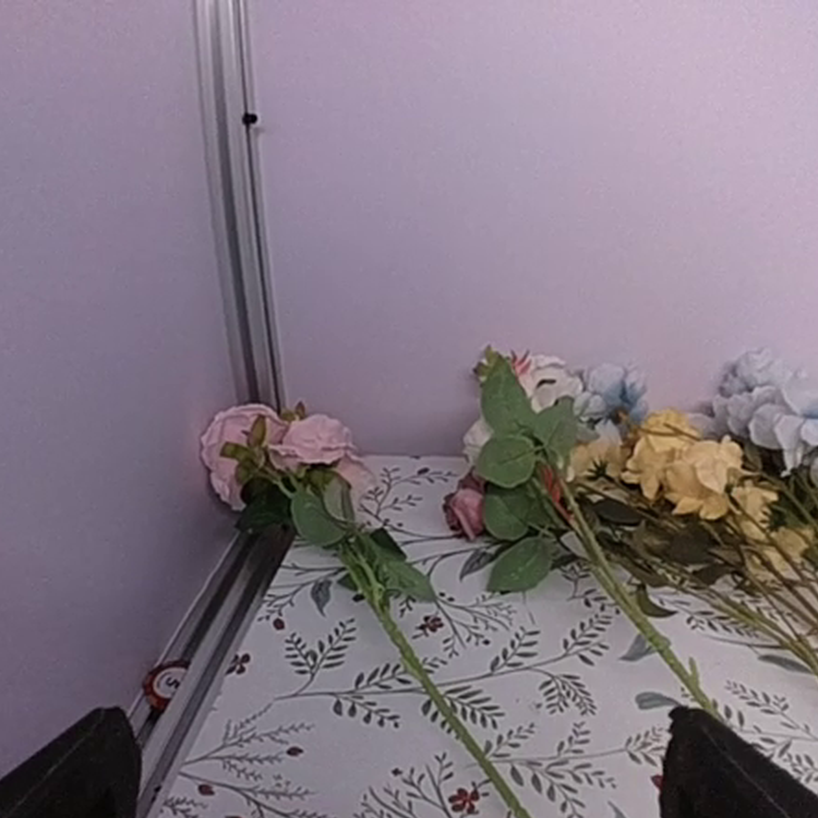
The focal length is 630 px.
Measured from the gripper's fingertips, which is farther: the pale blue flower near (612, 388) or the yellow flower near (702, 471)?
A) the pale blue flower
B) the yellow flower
A)
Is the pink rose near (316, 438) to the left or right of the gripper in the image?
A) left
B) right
A)
